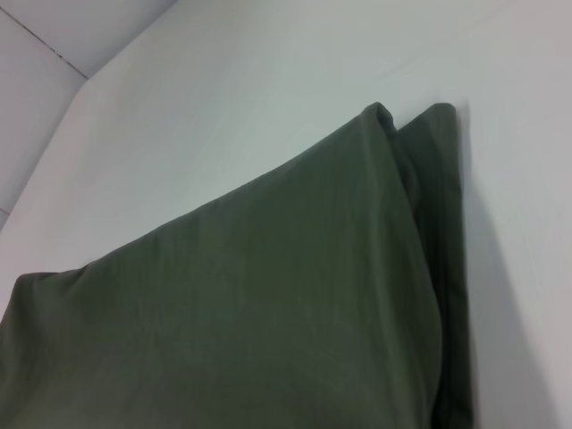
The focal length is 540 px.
Is it the surface at column 416, row 52 or the surface at column 472, row 76 that's farther from the camera? Tell me briefly.
Probably the surface at column 416, row 52.
The surface at column 134, row 93 closer than the surface at column 213, row 309?
no
what is distance between the surface at column 472, row 76 and the surface at column 416, row 52
Tell me briefly.
The distance is about 6.9 cm.
Identify whichever of the surface at column 153, row 300 and the surface at column 164, row 21 lies farther from the camera. Tell me briefly.
The surface at column 164, row 21 is farther.
